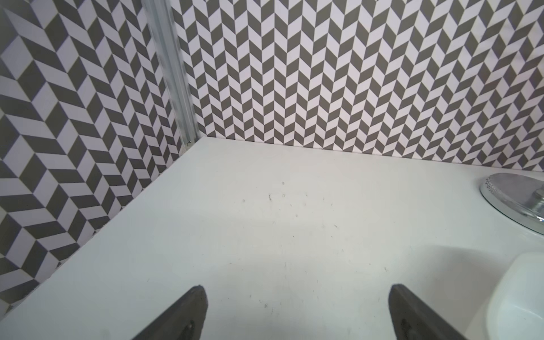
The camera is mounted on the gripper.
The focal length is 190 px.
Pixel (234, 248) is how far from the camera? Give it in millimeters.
231 mm.
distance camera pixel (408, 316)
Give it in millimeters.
78 mm.
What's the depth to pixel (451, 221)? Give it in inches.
11.3 in.
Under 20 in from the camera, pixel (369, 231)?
Yes.
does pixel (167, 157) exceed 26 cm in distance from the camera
Yes.
